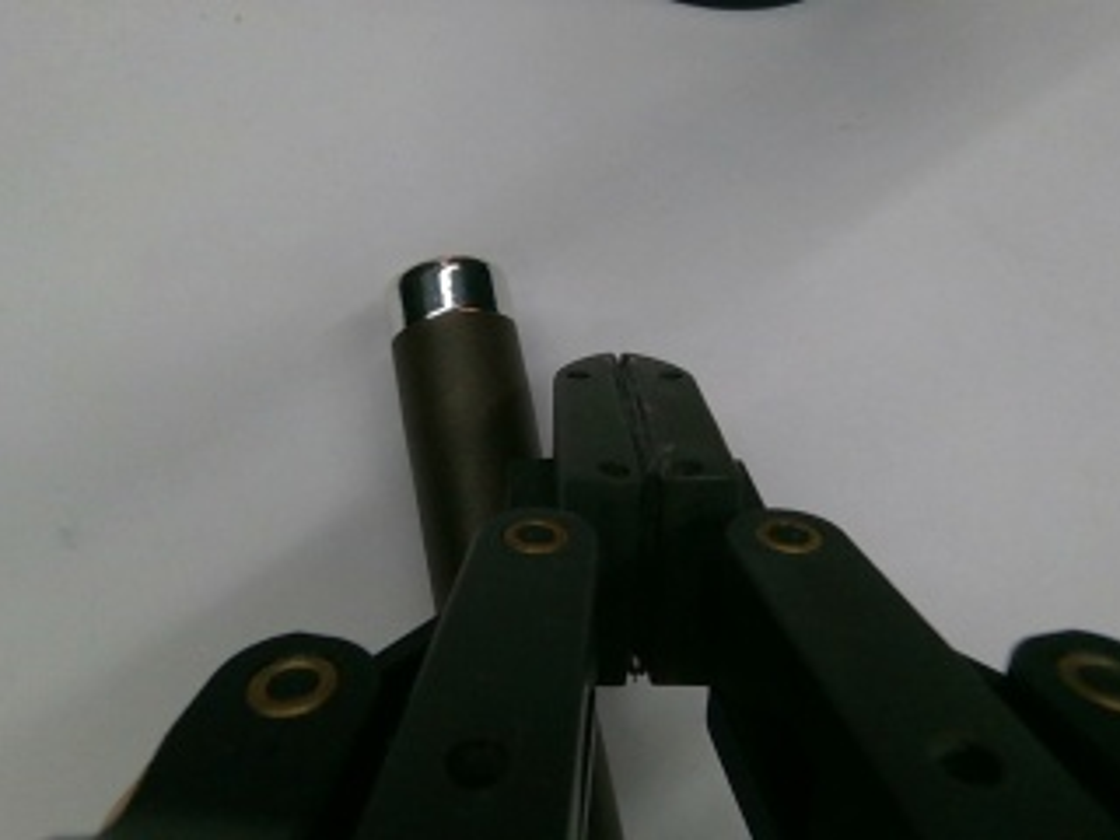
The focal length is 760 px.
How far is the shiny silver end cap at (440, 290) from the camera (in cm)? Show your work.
Real span ~ 1.6 cm
Edges: (397, 297), (500, 282)
Span in pixels = sqrt((500 - 397)**2 + (297 - 282)**2) = 104 px
Distance = focal length * real span / span in pixels = 760 * 1.6 / 104 = 11.7 cm
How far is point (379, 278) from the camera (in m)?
0.130
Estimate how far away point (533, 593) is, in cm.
6.3
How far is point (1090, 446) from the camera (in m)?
0.132
